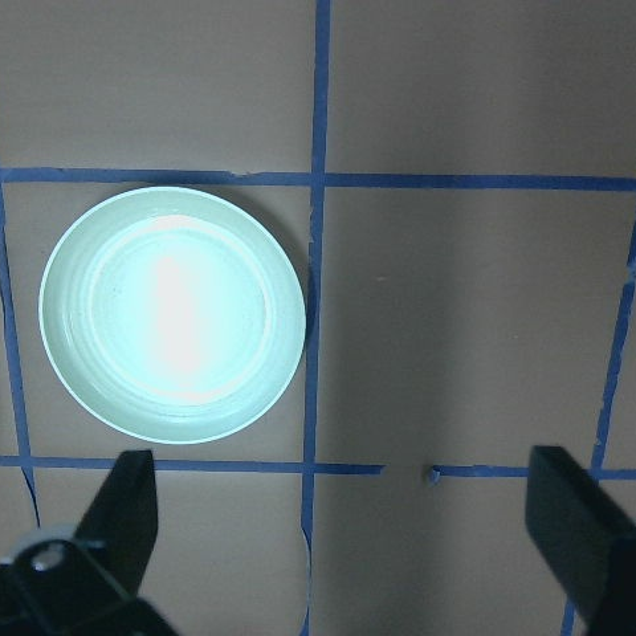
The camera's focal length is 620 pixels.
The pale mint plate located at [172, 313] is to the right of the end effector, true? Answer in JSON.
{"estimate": false}
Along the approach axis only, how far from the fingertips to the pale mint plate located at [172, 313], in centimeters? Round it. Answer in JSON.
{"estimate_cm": 31}
